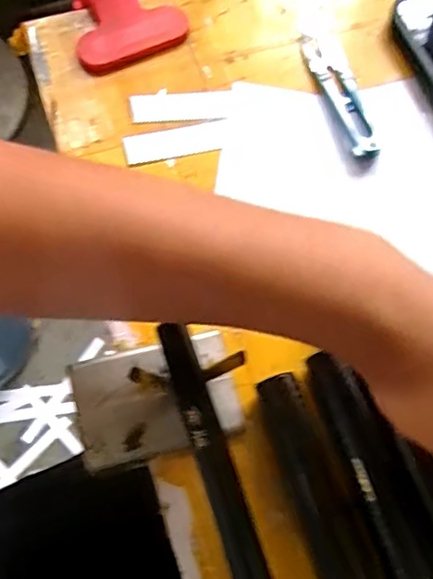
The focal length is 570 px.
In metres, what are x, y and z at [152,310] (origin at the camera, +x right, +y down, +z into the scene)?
(-0.027, 0.010, 0.240)

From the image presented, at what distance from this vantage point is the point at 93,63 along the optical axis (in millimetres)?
376

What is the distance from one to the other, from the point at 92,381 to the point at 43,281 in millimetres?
77

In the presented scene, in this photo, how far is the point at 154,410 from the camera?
0.924 ft

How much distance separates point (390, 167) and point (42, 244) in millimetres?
230

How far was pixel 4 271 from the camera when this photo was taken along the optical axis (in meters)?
0.223

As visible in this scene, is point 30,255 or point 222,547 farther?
point 222,547

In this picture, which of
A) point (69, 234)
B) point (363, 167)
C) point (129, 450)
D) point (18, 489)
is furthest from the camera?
point (18, 489)

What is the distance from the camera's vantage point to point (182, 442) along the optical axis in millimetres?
280

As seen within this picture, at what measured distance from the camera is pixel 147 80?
1.229 feet

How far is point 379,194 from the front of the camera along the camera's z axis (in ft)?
1.148

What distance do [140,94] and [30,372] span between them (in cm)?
75.8

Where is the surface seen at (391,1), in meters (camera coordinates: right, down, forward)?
(0.116, -0.189, 0.406)

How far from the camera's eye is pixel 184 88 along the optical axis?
373 mm

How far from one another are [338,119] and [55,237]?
8.85 inches

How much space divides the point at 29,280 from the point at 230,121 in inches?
7.44

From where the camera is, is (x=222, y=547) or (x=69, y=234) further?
(x=222, y=547)

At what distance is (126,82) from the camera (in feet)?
1.221

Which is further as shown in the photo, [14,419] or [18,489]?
[14,419]

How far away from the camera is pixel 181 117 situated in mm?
366

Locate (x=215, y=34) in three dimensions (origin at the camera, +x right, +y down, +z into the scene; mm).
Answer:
(-1, -162, 389)

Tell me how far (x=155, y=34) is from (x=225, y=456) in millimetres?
268

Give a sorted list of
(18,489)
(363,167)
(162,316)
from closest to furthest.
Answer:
(162,316) < (363,167) < (18,489)
